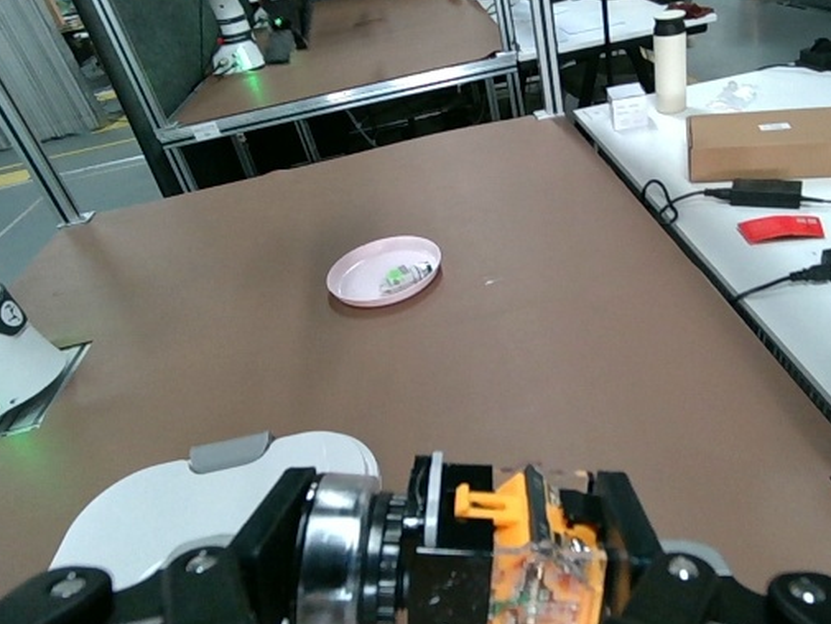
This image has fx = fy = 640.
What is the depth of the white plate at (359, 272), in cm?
101.6
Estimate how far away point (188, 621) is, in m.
0.096
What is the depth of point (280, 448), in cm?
52.1
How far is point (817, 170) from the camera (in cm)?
107.5
